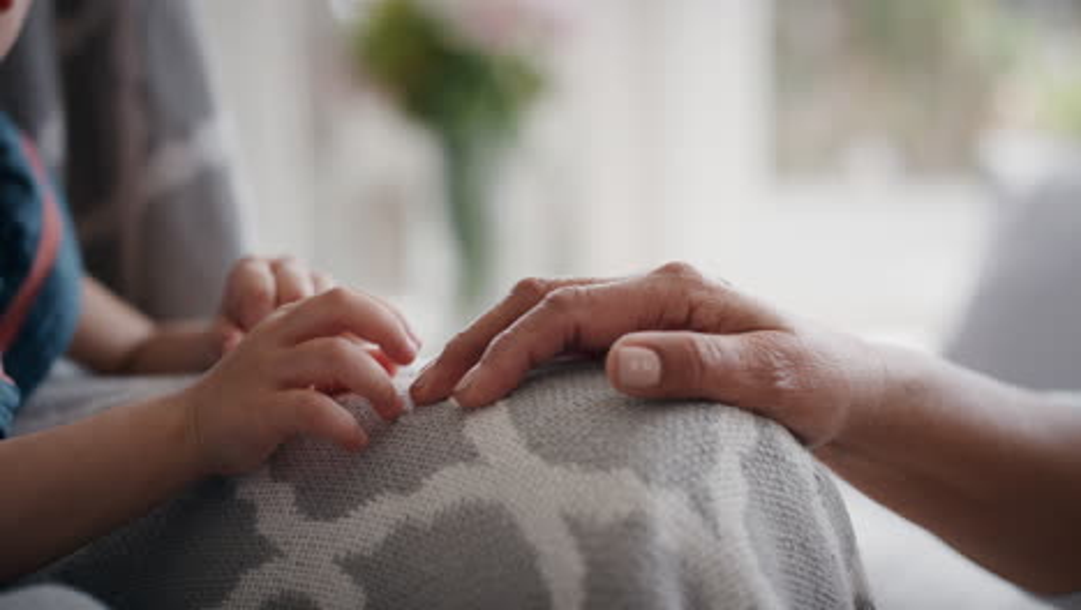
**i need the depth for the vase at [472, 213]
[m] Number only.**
1.739

